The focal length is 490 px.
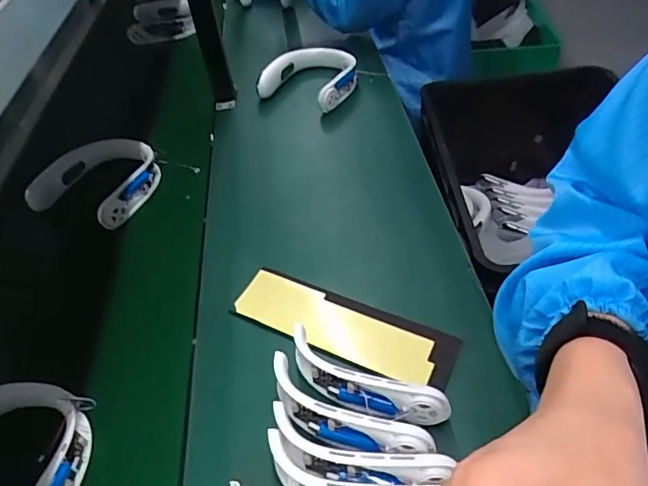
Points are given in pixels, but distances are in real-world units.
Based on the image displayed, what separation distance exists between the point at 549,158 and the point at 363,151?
0.53m

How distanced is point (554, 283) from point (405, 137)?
3.490 feet

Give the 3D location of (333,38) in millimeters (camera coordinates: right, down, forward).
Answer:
(24, -546, 1308)

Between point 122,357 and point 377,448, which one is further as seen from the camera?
point 122,357

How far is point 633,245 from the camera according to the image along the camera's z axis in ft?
0.94

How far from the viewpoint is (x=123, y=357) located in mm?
1130

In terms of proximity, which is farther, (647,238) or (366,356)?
(366,356)

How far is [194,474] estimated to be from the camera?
53.0cm

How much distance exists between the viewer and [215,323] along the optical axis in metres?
0.66

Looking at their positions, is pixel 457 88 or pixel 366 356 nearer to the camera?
pixel 366 356

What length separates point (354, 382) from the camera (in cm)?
54.3

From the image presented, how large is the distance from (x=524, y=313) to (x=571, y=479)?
138 millimetres

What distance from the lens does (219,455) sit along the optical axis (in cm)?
55.3

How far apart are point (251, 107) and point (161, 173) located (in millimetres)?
273

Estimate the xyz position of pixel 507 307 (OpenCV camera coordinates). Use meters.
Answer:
(0.119, 0.042, 0.318)

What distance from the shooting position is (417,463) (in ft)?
1.54

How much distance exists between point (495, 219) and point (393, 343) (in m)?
0.74

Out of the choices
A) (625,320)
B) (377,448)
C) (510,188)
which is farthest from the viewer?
(510,188)

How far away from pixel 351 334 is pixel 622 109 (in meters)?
0.43

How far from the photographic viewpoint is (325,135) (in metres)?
1.12

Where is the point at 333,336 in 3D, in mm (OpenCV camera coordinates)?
(13, 123, 638)

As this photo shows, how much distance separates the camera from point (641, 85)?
0.903 ft

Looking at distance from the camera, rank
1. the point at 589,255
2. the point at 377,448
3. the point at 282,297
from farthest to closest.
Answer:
the point at 282,297
the point at 377,448
the point at 589,255
